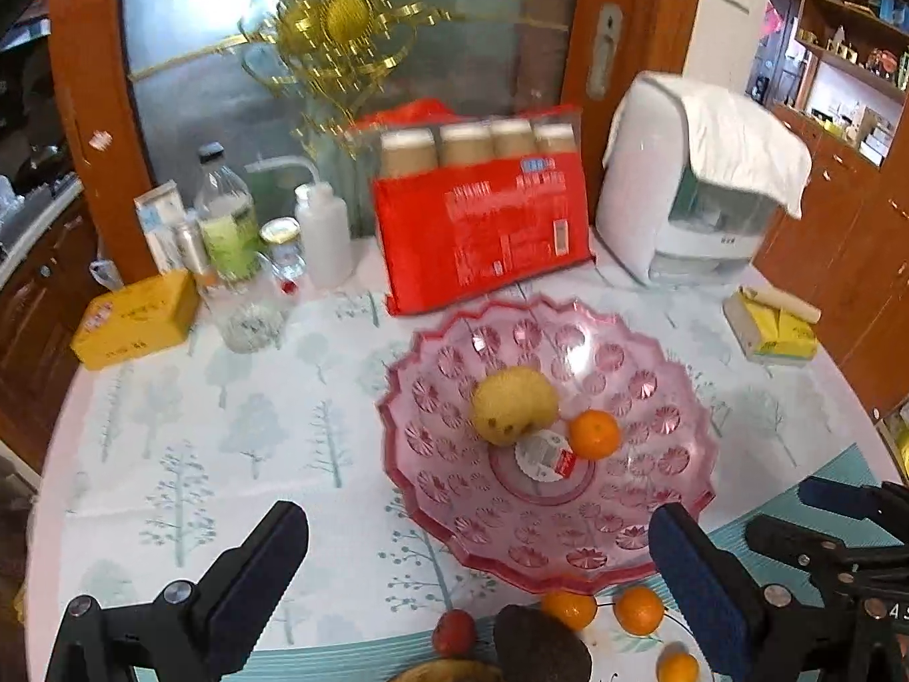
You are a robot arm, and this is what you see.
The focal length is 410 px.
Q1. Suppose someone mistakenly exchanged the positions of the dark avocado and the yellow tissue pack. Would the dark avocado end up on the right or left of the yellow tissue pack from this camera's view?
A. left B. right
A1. B

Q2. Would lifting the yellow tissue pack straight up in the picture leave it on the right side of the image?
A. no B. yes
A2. B

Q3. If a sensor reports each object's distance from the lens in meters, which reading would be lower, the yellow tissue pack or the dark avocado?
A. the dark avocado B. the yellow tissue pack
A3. A

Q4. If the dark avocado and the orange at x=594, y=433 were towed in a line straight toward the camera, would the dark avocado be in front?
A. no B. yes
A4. B

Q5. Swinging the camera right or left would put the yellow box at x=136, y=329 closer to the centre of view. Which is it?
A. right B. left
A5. B

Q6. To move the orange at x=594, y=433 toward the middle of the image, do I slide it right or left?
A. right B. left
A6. B

